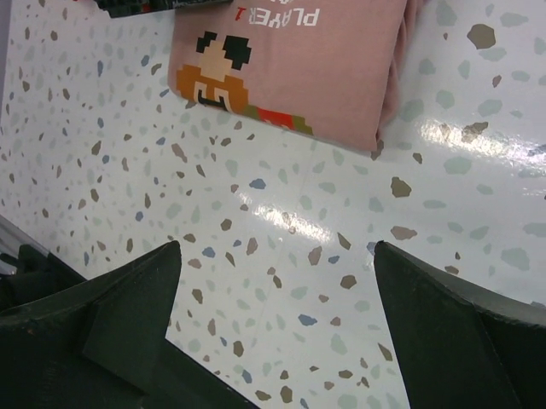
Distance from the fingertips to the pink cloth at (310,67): 17.7 cm.
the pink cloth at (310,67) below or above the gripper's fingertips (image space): Above.
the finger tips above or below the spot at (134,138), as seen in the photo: Below.
